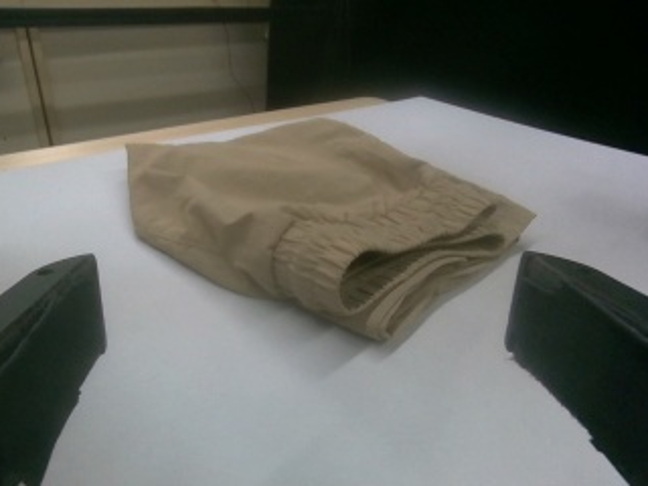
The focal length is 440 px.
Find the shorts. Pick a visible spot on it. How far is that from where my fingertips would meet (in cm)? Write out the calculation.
Where the fingertips would meet: pixel (299, 272), depth ≈ 11.4 cm
Shorts: pixel (318, 213), depth ≈ 26.6 cm
Ahead = object depth − fingertip depth = 26.6 − 11.4 = 15.2 cm
Right of the fingertips ≈ 2.5 cm
Down from the fingertips ≈ -2.5 cm
Distance = √(ahead² + right² + down²) = √(15.2² + 2.5² + (-2.5)²) = 15.6 cm
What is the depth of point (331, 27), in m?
1.44
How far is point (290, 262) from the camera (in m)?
0.23
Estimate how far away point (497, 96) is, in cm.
100.1
